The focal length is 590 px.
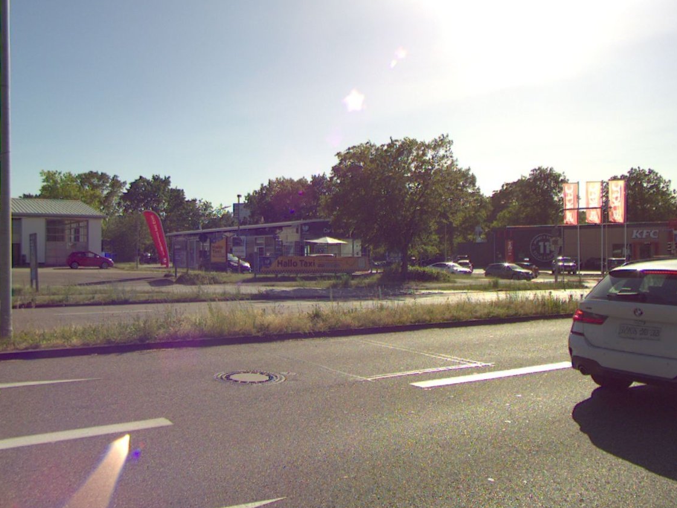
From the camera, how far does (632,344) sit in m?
5.99

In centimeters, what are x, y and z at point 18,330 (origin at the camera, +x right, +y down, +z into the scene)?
(-473, 109, 830)

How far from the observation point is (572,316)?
6.52m

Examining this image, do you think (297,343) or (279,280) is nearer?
(297,343)

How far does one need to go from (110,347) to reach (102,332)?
435 mm

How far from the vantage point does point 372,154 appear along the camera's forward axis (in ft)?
115

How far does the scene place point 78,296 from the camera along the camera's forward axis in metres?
20.0

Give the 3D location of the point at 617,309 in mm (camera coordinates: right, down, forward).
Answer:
(2621, 507, 6056)

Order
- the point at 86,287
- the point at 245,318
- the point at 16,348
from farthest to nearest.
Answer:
the point at 86,287
the point at 245,318
the point at 16,348

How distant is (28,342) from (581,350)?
6.78m

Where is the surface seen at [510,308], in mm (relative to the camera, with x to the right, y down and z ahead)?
(3807, 1186, 14026)

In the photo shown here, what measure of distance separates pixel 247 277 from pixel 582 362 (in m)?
28.5

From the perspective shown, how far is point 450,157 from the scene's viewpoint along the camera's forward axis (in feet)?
118

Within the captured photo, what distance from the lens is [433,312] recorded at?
12.6 metres

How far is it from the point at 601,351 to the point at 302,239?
4295 cm

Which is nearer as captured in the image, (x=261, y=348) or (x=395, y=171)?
(x=261, y=348)

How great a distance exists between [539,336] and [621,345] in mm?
4761

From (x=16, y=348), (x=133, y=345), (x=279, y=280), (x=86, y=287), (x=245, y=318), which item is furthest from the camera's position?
(x=279, y=280)

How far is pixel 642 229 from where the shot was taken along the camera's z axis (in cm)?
8064

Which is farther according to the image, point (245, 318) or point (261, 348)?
point (245, 318)

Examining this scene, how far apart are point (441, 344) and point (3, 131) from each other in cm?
719

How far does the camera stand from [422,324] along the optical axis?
11.9 meters

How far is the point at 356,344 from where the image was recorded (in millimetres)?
9380
